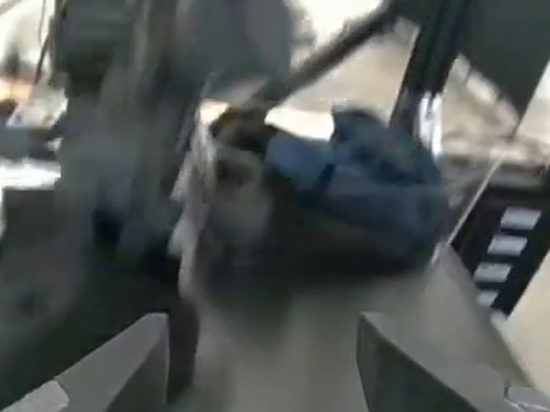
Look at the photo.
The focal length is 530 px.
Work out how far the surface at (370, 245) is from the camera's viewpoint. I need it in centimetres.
Looks like 48 cm.
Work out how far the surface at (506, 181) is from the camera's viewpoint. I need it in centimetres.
Looks like 70 cm.
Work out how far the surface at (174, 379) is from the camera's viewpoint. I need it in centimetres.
Looks like 33 cm.
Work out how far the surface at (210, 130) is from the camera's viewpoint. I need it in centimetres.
Looks like 44 cm.
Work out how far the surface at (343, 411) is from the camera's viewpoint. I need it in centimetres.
Looks like 34 cm.
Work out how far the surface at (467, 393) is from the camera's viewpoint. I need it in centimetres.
Looks like 7 cm.
